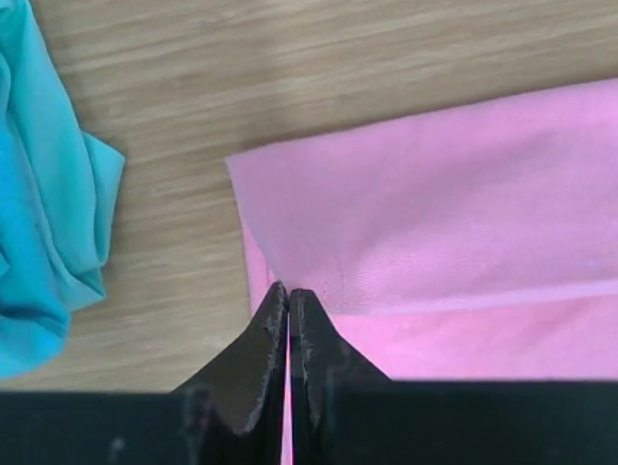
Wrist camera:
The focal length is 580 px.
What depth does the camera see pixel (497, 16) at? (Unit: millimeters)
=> 249 mm
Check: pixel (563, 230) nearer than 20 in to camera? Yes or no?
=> yes
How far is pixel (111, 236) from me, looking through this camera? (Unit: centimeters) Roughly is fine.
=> 26 cm
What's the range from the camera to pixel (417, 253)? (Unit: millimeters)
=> 243 mm
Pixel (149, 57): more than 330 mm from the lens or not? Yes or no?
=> no
